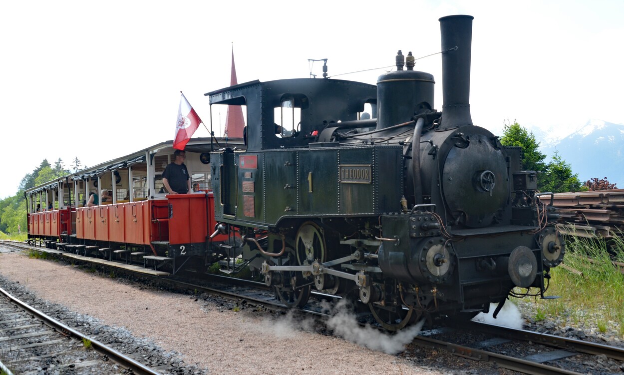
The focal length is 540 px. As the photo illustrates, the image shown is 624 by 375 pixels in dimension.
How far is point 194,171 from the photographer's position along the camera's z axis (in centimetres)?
1274

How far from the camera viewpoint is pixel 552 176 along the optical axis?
768 inches

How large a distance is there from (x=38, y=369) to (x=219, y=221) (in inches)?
148

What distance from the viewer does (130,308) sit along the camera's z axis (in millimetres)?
8523

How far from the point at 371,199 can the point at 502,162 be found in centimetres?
166

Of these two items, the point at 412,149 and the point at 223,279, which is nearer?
the point at 412,149

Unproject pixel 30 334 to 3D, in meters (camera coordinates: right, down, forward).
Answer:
(-3.70, 1.93, 7.09)

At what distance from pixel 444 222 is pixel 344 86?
3007 millimetres

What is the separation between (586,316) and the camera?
6.68 m

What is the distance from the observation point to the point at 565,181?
19.8 meters

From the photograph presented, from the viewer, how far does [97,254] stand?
15219mm

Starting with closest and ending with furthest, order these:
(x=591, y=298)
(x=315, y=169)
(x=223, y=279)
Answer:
1. (x=315, y=169)
2. (x=591, y=298)
3. (x=223, y=279)

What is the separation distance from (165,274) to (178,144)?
8.94ft

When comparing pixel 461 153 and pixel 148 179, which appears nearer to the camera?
pixel 461 153

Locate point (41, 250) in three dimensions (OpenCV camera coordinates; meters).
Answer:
(-10.01, 2.34, 19.92)

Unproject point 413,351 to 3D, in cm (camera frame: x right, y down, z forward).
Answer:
(105, 170, 559)

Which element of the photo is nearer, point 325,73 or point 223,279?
point 325,73

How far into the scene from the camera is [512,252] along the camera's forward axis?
18.3ft

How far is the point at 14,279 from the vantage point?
501 inches

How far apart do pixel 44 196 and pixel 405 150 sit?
2297cm

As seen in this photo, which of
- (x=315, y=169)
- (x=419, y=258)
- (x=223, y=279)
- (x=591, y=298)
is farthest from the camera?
(x=223, y=279)

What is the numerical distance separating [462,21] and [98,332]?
5.85 m

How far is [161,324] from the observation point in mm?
7309
